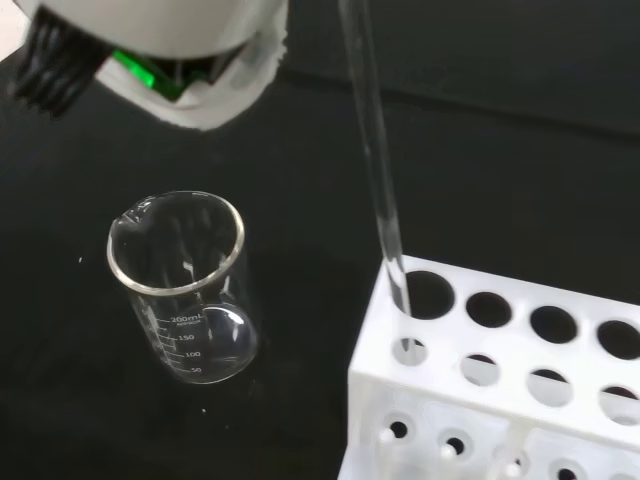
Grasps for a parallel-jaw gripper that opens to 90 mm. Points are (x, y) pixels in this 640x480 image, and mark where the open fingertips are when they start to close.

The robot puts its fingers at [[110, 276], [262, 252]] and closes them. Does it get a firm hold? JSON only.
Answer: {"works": true}

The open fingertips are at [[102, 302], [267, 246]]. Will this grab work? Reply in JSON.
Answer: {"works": true}

